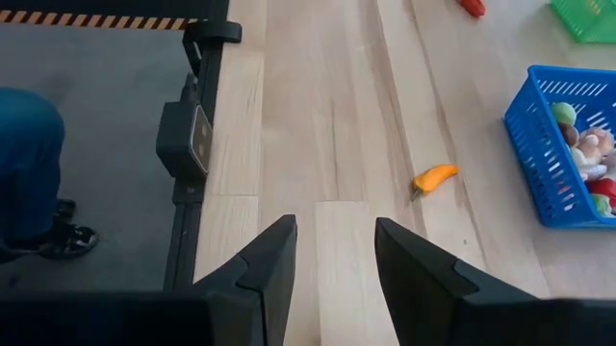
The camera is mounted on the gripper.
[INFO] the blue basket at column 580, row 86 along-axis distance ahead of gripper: 9 inches
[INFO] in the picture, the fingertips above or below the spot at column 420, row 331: above
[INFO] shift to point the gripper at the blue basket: right 10 inches, then up 1 inch
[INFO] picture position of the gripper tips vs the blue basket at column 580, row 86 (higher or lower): lower
